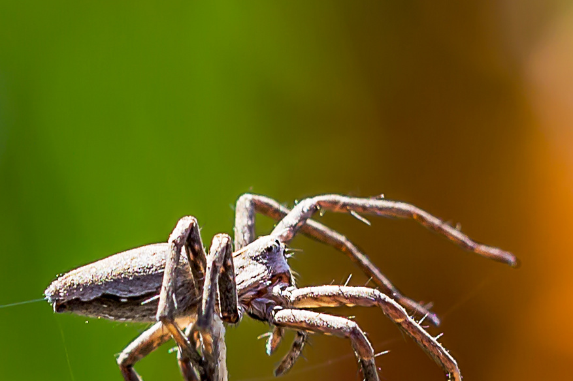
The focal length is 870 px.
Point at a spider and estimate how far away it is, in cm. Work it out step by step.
Location: (257, 295)
Endpoints: (44, 293), (515, 264)
Size in pixels = √((515 − 44)² + (293 − 264)²) = 472 px
Physical size ≈ 2.3 cm
Depth = focal length × physical size ÷ size in pixels = 870 × 2.3 ÷ 472 = 4.2 cm
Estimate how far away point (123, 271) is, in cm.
4.0
